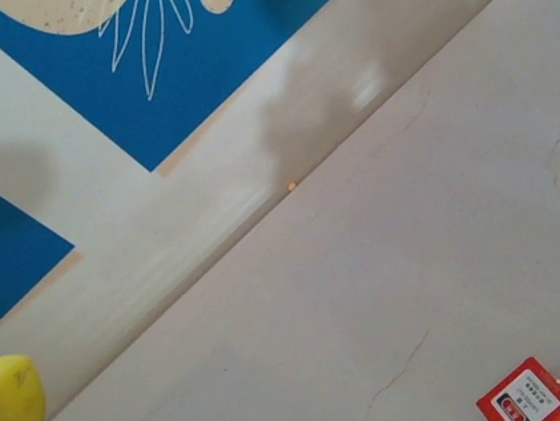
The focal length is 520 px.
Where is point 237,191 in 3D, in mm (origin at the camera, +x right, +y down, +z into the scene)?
(-51, -24, 639)

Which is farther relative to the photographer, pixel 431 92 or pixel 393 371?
pixel 431 92

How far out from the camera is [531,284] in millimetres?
360

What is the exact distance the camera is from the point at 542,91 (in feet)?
1.507

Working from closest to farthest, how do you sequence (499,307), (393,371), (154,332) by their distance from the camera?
(499,307) → (393,371) → (154,332)

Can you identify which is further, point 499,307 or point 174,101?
point 174,101

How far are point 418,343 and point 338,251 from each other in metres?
0.141

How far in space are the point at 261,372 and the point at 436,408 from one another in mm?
178

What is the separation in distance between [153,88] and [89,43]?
76 mm

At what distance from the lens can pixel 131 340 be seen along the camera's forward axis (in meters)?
0.690

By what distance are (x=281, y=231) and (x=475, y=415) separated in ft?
1.011

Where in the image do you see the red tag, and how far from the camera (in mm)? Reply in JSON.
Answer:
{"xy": [523, 408], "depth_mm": 296}

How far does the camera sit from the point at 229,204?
2.113 ft

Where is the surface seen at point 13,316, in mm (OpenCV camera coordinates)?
(-313, 124, 628)

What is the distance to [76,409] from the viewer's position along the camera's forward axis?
65.2 centimetres

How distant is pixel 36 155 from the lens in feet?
1.815

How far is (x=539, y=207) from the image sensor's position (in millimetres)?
391

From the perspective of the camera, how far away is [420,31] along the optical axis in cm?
61.3
